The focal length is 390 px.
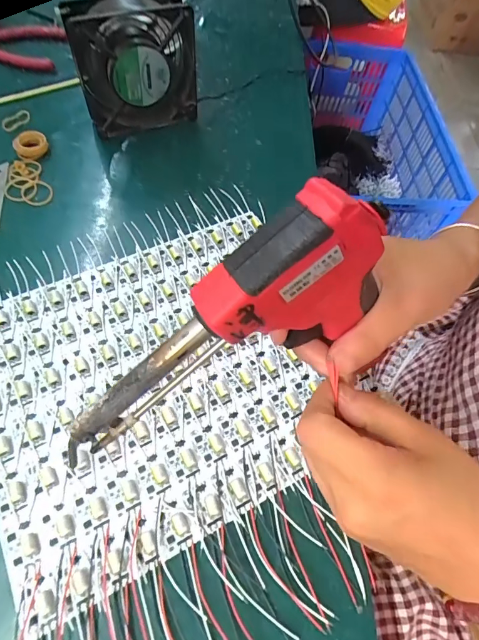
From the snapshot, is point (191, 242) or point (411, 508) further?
point (191, 242)

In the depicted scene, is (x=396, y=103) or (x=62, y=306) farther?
(x=396, y=103)

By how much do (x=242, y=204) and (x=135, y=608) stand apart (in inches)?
13.99

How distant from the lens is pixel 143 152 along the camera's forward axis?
0.448 meters

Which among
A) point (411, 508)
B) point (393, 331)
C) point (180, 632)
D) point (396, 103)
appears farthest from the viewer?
point (396, 103)

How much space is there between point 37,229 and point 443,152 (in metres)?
0.963

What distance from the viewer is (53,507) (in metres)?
0.268

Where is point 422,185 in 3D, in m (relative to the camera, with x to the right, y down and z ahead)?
(0.505, -0.372, 1.076)

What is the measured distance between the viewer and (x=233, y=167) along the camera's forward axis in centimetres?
44.0

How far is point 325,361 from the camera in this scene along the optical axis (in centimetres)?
22.3

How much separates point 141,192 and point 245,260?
0.950 feet

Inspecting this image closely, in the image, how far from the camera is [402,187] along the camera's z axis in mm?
1153

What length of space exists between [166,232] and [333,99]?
3.840ft

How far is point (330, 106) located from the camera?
1.309 meters

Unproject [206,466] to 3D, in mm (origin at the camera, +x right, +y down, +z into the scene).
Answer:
(-24, 107, 287)

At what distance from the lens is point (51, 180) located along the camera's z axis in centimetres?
41.3

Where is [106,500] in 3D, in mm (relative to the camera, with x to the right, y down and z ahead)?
(-92, 125, 272)

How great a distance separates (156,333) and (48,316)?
3.70 inches

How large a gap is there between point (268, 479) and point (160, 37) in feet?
1.432

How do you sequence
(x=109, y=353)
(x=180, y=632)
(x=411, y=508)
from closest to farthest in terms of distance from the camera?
(x=411, y=508) < (x=180, y=632) < (x=109, y=353)

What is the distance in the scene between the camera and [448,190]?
3.029 ft

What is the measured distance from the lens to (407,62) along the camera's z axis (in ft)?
3.639
